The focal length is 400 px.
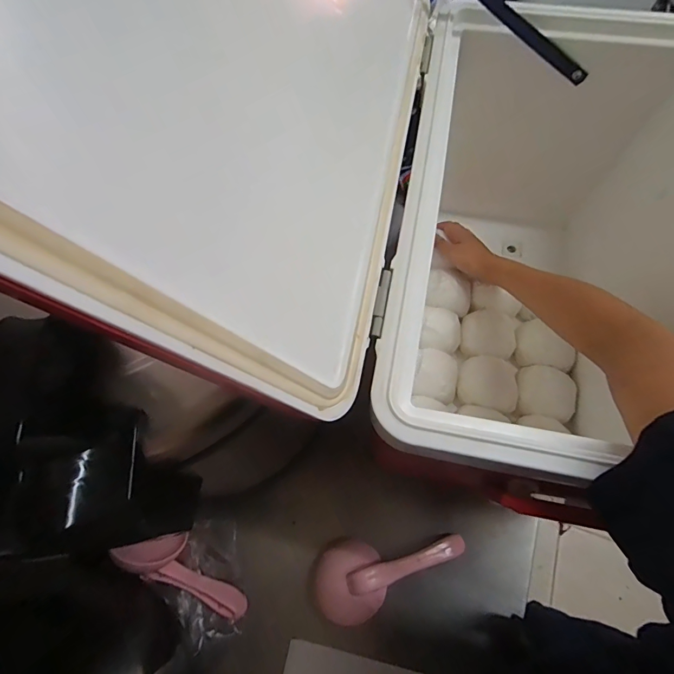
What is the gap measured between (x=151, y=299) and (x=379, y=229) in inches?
8.03

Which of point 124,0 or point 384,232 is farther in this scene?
point 124,0

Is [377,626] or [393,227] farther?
[377,626]

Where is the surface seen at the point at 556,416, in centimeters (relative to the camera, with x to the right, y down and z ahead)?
(29.6, 10.8, 53.7)

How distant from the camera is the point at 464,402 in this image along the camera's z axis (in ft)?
1.830

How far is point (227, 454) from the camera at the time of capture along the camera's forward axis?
22.15 inches

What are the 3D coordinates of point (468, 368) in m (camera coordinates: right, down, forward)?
(0.183, 0.044, 0.555)

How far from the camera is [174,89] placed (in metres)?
0.433

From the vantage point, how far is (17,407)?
0.224 metres

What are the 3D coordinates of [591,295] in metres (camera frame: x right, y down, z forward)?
(0.255, -0.041, 0.398)

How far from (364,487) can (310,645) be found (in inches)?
8.14

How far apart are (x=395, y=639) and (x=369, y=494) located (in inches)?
7.10

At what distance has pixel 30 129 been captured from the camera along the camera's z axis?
1.192 ft

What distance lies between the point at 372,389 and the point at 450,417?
5.9cm

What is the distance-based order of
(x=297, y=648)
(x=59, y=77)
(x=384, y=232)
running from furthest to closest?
(x=297, y=648) → (x=59, y=77) → (x=384, y=232)

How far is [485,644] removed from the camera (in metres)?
0.501

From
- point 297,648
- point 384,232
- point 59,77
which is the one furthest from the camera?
point 297,648

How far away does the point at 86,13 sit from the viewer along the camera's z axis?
0.377 metres

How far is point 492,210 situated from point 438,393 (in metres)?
0.329

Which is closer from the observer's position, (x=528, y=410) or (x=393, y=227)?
(x=393, y=227)

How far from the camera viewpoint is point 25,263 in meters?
0.129

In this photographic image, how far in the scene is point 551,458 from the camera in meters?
0.257

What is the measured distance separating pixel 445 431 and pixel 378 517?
0.388 m
